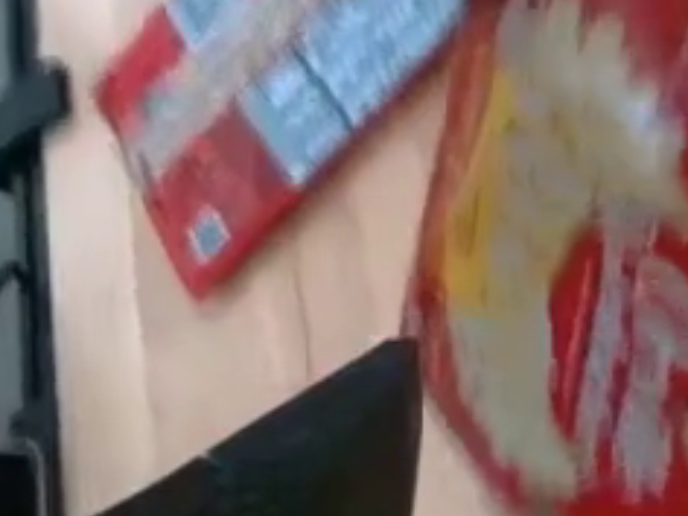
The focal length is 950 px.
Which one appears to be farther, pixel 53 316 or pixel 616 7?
pixel 53 316

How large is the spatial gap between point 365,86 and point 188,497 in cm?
22.3

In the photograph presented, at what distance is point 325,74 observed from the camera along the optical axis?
0.961 feet

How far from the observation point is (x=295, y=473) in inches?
2.92

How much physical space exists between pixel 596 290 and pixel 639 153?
0.102 ft

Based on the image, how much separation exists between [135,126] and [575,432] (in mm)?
210

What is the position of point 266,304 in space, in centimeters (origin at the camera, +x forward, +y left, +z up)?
(30.5, 2.2, -1.4)

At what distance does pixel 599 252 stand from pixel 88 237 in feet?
0.822

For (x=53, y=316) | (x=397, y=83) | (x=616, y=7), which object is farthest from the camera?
(x=53, y=316)

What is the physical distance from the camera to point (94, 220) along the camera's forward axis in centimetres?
36.8

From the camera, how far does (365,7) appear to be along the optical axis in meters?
0.288

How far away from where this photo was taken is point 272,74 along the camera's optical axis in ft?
1.002

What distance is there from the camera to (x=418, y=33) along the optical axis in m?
0.275

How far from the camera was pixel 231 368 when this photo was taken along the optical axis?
1.015 ft

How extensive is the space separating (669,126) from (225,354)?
0.205 m

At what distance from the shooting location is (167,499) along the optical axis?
0.237 ft

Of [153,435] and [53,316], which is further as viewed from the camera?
[53,316]

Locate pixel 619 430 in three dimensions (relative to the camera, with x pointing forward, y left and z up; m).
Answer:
(0.172, -0.051, -0.032)

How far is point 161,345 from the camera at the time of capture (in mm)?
332

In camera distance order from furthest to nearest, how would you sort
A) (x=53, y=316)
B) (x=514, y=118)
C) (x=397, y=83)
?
(x=53, y=316) > (x=397, y=83) > (x=514, y=118)

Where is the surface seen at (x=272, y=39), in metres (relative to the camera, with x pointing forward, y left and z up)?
(0.307, 0.021, 0.069)

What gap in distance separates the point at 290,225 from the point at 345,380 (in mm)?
212
